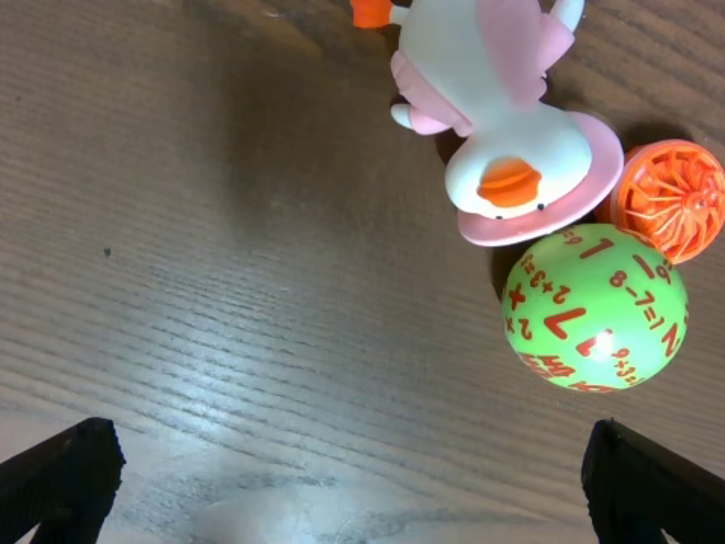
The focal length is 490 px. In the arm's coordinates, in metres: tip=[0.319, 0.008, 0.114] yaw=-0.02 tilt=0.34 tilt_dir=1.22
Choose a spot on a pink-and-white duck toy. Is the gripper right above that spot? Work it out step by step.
Pink-and-white duck toy: pixel (536, 163)
Going straight down, the gripper lands at: (308, 311)
Offset right in the image ~ 0.075 m
Offset up in the image ~ 0.061 m
Image right, in the arm's axes = (cos(yaw), sin(yaw)) = (cos(-0.02), sin(-0.02)) = (1.000, -0.020)
Image up, in the arm's axes = (-sin(yaw), cos(yaw)) = (0.020, 1.000)
Move = offset right * image right + offset up * image up = 0.075 * (1.000, -0.020) + 0.061 * (0.020, 1.000) = (0.076, 0.059) m
Goal = tip + move = (0.319, 0.008) + (0.076, 0.059) = (0.395, 0.067) m
Length of the move = sqrt(0.076**2 + 0.059**2) = 0.096 m
Lined up (within 0.02 m)? 0.096 >= 0.02, so no
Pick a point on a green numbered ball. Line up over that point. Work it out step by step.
Green numbered ball: pixel (592, 296)
Going straight down, the gripper lands at: (308, 311)
Offset right in the image ~ 0.094 m
Offset up in the image ~ 0.016 m
Image right, in the arm's axes = (cos(yaw), sin(yaw)) = (cos(-0.02), sin(-0.02)) = (1.000, -0.020)
Image up, in the arm's axes = (-sin(yaw), cos(yaw)) = (0.020, 1.000)
Move = offset right * image right + offset up * image up = 0.094 * (1.000, -0.020) + 0.016 * (0.020, 1.000) = (0.094, 0.014) m
Goal = tip + move = (0.319, 0.008) + (0.094, 0.014) = (0.413, 0.022) m
Length of the move = sqrt(0.094**2 + 0.014**2) = 0.095 m
Already lined up (within 0.02 m)? 0.095 >= 0.02, so no
